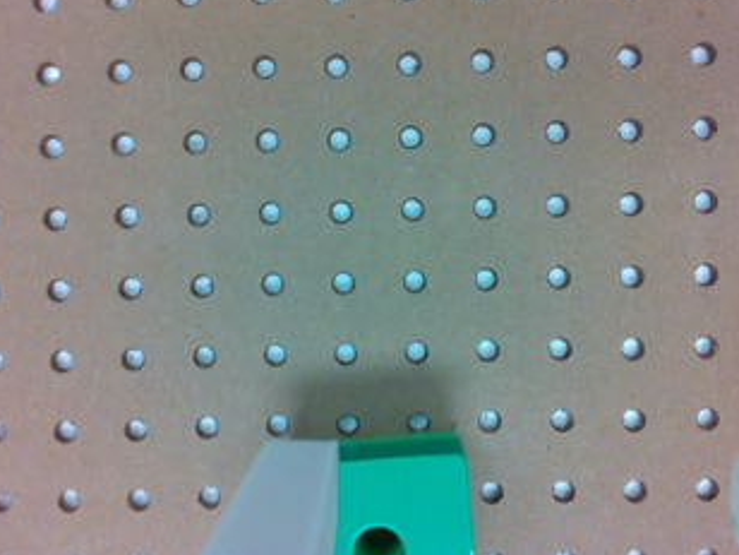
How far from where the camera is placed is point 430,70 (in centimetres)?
25.6

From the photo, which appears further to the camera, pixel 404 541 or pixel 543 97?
pixel 543 97

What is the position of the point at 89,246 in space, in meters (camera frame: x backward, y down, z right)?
(-0.263, -0.011, -0.099)

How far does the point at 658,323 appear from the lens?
0.26 metres

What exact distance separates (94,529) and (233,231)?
0.388ft

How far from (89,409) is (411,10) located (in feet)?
0.59

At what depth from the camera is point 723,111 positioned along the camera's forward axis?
25.4 centimetres

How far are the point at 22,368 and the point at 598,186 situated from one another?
0.21 meters

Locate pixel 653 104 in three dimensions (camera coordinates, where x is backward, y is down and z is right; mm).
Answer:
(-255, -60, 98)

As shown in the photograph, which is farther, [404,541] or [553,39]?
[553,39]

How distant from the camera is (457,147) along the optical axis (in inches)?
10.13

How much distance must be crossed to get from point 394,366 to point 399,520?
0.175 feet

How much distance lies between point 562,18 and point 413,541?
0.18m

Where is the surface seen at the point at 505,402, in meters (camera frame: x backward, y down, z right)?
(-0.261, 0.044, 0.048)

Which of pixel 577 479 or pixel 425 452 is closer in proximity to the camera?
pixel 425 452

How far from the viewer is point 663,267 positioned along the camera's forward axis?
0.26 metres

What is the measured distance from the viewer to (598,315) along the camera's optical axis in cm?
25.9

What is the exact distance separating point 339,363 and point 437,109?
0.10 meters

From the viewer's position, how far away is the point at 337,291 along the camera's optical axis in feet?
0.86

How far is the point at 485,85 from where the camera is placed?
0.26 m

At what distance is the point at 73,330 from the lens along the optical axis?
10.41 inches
